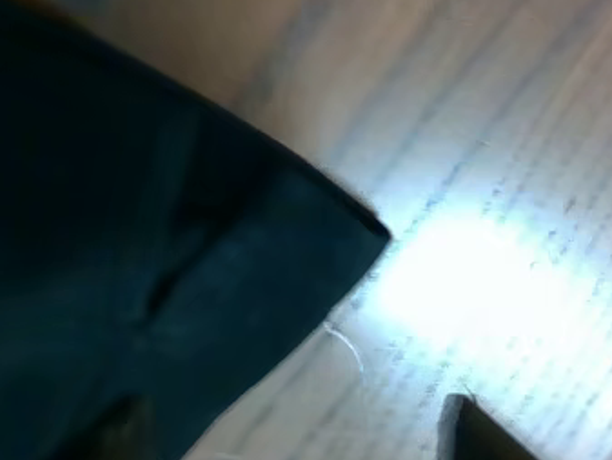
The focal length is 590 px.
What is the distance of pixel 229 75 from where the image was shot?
12.6 centimetres

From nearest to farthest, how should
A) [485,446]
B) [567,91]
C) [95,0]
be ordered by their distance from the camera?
[485,446] < [95,0] < [567,91]

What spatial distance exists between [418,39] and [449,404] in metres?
0.098

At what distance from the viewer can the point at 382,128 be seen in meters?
0.134

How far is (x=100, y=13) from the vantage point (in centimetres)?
11.8

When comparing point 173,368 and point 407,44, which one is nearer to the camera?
point 407,44

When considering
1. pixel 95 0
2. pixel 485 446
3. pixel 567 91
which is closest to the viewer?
pixel 485 446

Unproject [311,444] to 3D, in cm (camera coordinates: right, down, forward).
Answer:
(0.2, 5.9, 16.3)

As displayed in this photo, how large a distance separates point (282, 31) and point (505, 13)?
49 millimetres

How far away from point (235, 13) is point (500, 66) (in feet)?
0.198

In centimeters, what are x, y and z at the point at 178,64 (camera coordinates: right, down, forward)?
(-2.7, -3.5, 12.4)

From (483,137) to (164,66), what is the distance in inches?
2.93

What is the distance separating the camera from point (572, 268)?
0.506 feet

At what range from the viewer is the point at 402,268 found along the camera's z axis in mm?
148

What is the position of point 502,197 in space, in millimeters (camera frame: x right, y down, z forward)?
(48, -8, 145)

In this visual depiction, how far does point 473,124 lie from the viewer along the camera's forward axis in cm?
13.7

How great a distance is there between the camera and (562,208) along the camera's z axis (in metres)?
0.148

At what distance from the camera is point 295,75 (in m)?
0.128

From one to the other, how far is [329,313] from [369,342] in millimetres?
14

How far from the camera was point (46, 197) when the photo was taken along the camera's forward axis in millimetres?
132

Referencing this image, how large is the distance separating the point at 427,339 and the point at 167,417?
2.80 inches

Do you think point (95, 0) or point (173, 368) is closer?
point (95, 0)

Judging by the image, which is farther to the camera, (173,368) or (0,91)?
(173,368)
